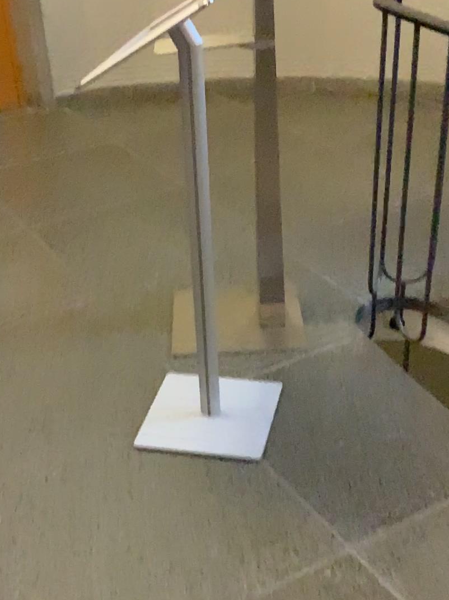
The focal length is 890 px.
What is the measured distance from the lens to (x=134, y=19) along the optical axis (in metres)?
4.56

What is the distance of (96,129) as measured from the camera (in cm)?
444

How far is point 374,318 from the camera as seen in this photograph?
2.49m

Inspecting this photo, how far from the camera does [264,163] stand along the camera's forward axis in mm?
2438

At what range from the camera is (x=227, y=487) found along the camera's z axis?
209 centimetres

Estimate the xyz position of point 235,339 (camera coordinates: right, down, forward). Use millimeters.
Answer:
(32, 117, 2606)

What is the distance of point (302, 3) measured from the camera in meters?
4.57

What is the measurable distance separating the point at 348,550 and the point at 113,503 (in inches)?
21.7

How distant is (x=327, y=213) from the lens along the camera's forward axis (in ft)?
11.3

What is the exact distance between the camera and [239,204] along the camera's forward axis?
133 inches

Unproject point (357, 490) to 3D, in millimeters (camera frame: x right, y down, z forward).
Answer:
(309, 444, 2064)

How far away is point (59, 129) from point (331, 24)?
146cm

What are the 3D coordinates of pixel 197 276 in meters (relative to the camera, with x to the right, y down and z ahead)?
(-0.06, -0.05, 2.06)

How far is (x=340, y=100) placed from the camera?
187 inches
